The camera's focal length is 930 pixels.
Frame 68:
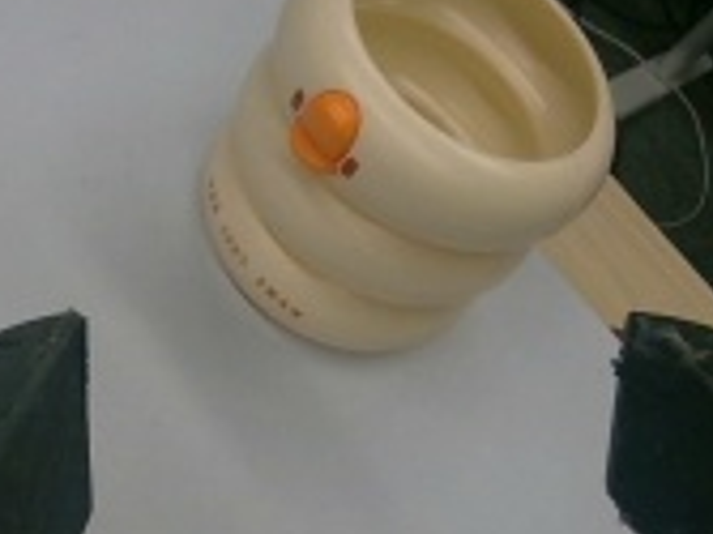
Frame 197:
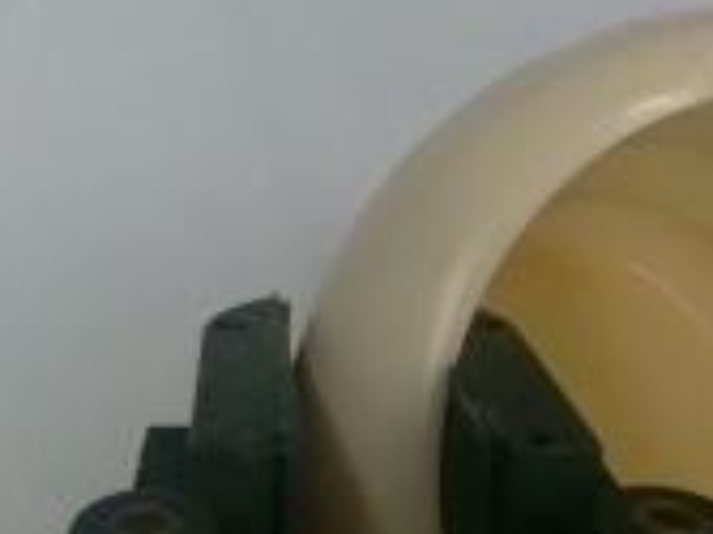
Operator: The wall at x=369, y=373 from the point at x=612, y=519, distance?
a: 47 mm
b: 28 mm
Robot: b
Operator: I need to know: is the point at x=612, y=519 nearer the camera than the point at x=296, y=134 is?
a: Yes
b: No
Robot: a
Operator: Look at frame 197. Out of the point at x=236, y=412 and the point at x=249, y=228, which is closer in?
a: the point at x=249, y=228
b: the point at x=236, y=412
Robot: b
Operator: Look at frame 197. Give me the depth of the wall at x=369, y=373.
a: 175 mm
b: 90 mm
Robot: b
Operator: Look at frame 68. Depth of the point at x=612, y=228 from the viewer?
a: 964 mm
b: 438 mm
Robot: b
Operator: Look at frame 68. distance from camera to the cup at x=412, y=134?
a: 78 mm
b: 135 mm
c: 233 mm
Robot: c
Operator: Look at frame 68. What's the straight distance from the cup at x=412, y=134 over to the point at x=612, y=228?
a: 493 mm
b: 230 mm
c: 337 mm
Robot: b
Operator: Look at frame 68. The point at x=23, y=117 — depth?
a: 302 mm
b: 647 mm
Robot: a
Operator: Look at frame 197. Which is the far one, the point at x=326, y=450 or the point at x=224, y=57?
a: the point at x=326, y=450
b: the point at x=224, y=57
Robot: b
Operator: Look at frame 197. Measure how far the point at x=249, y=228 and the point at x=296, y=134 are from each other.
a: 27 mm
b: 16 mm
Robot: a
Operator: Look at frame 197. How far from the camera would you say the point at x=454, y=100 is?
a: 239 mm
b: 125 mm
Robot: a
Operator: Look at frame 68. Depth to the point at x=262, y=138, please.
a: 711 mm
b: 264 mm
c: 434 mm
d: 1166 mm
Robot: b
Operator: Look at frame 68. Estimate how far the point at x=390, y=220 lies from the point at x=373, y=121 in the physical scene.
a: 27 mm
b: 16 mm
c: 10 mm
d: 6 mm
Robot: a
